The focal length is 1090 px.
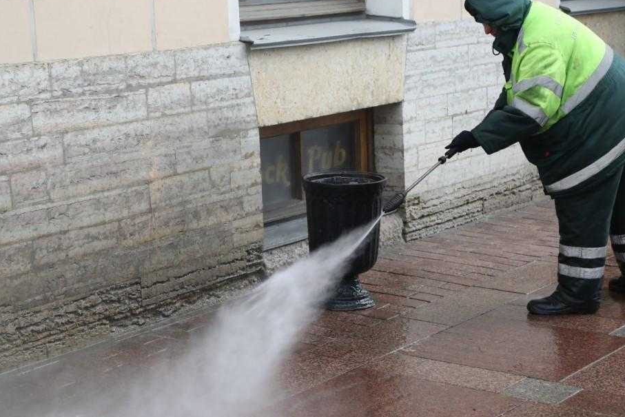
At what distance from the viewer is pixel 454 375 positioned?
511 centimetres

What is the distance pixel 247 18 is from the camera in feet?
22.3

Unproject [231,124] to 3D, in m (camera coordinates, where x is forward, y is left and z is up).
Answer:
(6.36, 0.47, 0.49)

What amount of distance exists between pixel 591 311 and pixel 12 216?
10.3 ft

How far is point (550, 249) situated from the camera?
298 inches

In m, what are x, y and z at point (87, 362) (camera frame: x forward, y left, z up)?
(5.49, 1.13, -0.78)

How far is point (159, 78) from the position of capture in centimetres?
591

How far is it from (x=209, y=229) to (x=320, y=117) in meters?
1.45

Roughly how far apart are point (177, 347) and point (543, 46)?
2456 mm

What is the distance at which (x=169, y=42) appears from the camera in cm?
595

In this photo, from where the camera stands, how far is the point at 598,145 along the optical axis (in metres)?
5.75

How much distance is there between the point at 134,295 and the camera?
234 inches

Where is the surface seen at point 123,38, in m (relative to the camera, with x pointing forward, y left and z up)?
(5.71, 0.99, 0.89)

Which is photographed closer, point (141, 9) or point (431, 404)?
point (431, 404)

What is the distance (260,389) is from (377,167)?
3163 millimetres

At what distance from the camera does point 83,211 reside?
5.61m

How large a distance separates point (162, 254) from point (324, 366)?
4.13ft

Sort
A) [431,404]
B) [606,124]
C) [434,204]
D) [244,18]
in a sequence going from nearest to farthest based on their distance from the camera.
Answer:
[431,404]
[606,124]
[244,18]
[434,204]

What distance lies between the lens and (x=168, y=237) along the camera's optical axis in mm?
6074

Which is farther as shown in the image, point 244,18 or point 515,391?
point 244,18

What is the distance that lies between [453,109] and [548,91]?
2.60 meters

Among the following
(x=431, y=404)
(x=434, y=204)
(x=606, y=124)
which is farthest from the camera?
(x=434, y=204)
